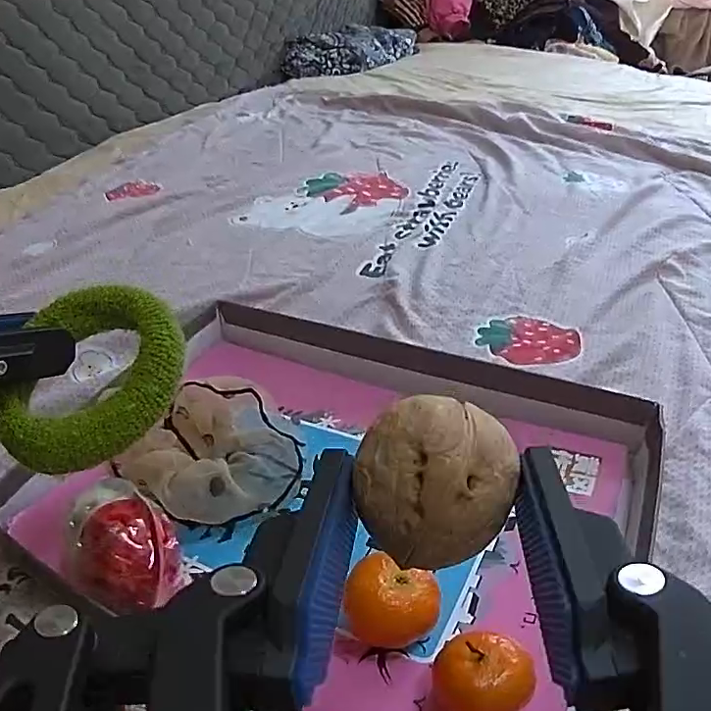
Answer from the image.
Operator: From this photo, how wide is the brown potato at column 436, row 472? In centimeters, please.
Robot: 3.0 centimeters
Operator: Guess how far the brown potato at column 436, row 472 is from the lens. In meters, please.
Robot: 0.103 meters
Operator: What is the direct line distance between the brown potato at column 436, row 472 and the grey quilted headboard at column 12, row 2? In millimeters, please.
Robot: 969 millimeters
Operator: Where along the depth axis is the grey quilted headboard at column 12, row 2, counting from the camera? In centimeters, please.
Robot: 64.3 centimeters
